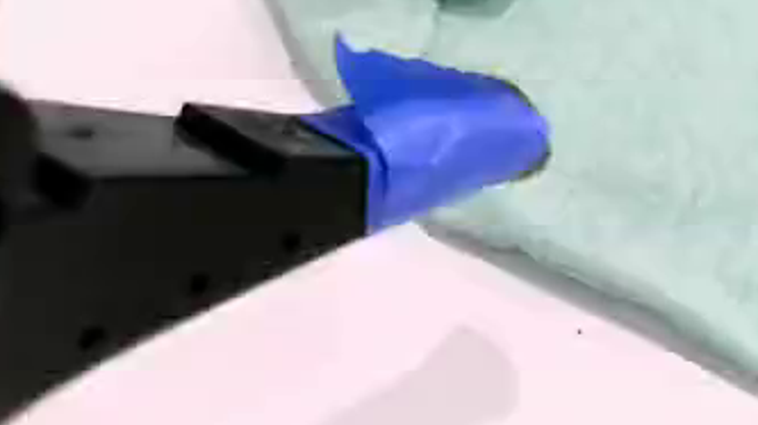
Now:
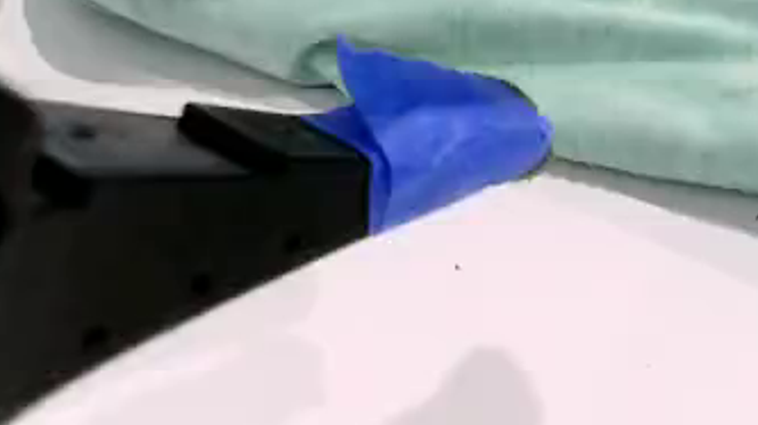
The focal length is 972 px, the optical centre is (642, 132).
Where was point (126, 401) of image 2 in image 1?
out of view
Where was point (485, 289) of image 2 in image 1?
[608, 364]
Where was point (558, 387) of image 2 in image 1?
out of view
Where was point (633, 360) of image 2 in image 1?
out of view
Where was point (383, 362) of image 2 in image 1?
out of view
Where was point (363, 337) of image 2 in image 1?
[475, 401]
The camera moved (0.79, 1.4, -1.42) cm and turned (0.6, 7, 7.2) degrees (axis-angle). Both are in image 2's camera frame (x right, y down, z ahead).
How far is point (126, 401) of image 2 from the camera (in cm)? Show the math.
In image 1: out of view, so can't triangulate
Estimated depth: about 14.8 cm
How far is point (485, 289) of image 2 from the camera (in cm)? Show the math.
In image 1: (608, 364)
Lens distortion: too large to triangulate
Estimated depth: about 16.6 cm
